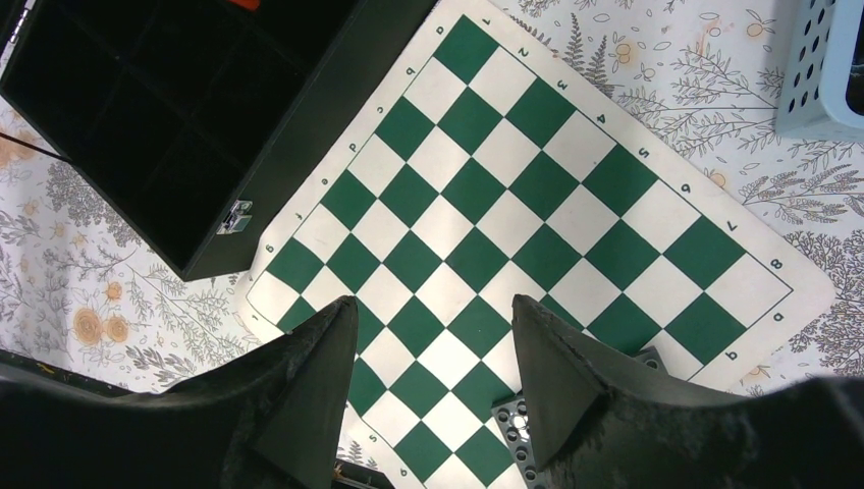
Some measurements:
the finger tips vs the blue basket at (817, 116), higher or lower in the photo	lower
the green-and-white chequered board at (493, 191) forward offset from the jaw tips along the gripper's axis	16.5 centimetres
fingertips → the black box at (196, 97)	30.2 centimetres
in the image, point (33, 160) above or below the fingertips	above
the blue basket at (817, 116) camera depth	22.3 centimetres
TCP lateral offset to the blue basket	right: 19.6 centimetres
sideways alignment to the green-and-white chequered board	right: 4.4 centimetres
